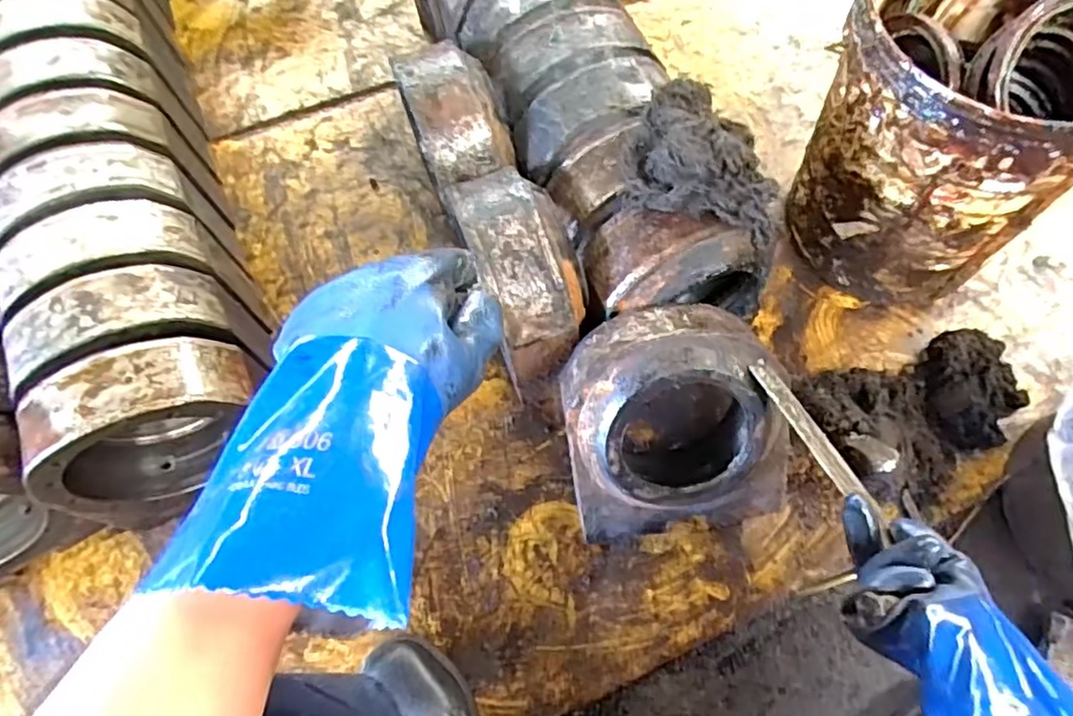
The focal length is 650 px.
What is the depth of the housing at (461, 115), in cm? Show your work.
Endpoints: (430, 45), (477, 177)
Actual span ≈ 16.9 cm
Apparent span = √((477 - 430)² + (177 - 45)²) = 140 px
Distance from the camera = focal length · actual span / apparent span = 650 · 16.9 / 140 = 78.5 cm
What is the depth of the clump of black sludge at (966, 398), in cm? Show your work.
Endpoints: (970, 329), (970, 453)
Actual span ≈ 15.5 cm
Apparent span = 453 - 329 = 124 px
Distance from the camera = focal length · actual span / apparent span = 650 · 15.5 / 124 = 81.2 cm
